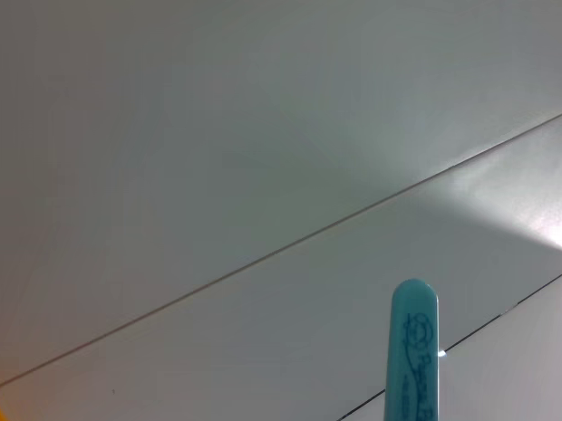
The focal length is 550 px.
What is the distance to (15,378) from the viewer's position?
1.509 ft

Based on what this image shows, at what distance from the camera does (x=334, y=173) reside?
537 millimetres

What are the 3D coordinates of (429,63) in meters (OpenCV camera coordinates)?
(0.139, -0.138, 0.525)

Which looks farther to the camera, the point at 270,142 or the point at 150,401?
the point at 150,401

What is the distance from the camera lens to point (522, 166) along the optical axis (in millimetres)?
726

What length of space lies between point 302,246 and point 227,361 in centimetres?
15.6

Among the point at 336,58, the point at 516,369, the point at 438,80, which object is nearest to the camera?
the point at 336,58

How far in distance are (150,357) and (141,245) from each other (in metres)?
0.139

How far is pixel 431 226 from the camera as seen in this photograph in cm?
68.7

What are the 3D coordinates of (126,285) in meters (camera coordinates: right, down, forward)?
(-0.132, 0.064, 0.470)

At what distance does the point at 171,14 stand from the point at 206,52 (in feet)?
0.123

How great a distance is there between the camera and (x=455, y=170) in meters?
0.649

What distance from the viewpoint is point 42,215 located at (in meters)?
0.394

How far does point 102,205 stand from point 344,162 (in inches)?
9.24

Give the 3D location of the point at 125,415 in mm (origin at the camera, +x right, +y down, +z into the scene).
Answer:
(-158, 208, 562)

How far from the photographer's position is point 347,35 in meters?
0.455

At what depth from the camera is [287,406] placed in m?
0.731

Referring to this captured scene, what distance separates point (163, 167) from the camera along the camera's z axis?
16.81 inches

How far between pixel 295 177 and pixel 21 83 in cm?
24.8

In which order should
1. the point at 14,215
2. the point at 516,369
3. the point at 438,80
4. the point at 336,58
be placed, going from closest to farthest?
the point at 14,215 → the point at 336,58 → the point at 438,80 → the point at 516,369

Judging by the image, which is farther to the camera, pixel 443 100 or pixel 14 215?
pixel 443 100

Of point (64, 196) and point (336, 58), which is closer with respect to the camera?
point (64, 196)

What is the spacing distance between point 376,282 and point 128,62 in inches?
16.97
